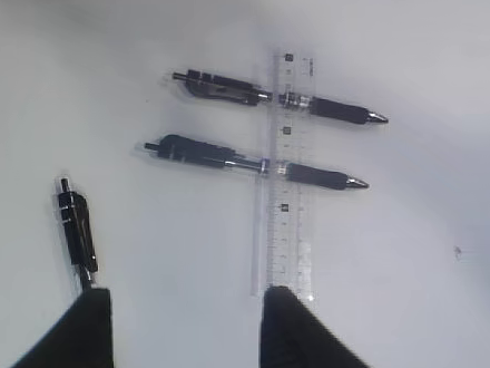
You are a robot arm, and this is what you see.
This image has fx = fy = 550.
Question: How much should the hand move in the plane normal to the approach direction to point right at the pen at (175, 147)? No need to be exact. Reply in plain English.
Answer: In the end effector's frame, pointing the fingers straight at the pen at (175, 147) calls for a shift of 0.01 m left and 0.03 m down.

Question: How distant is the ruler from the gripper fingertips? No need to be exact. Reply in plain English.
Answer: Straight-line range from the fingertips to the ruler: 0.24 m.

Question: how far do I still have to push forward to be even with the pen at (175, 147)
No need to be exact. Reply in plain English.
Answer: Moving straight along its axis, the tool tip reaches the level of the pen at (175, 147) after 0.22 m.

